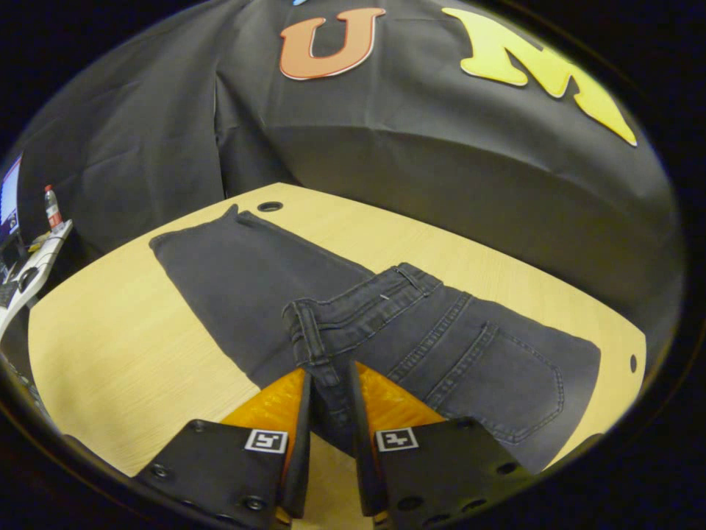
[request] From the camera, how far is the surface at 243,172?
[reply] 23in
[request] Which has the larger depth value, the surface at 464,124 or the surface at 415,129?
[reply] the surface at 415,129
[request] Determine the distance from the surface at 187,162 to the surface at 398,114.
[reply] 25in
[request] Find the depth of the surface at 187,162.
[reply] 21in
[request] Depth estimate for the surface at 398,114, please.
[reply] 14in
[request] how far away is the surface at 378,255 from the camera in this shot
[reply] 13in
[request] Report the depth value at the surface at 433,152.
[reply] 14in
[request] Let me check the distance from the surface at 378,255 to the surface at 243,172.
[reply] 21in
